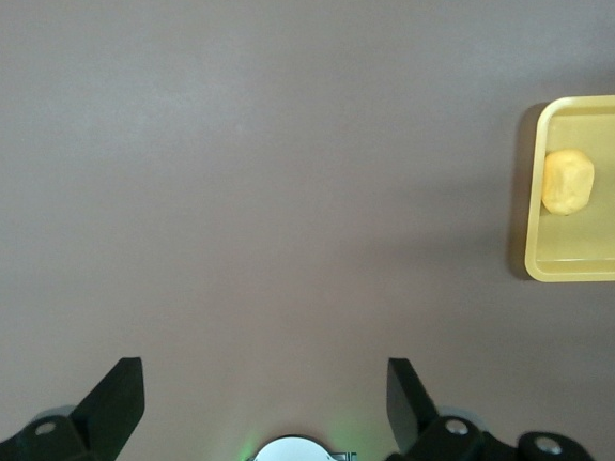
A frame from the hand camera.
> What would the potato measure tip to tip? Give it in cm. Format: JSON
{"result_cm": 9}
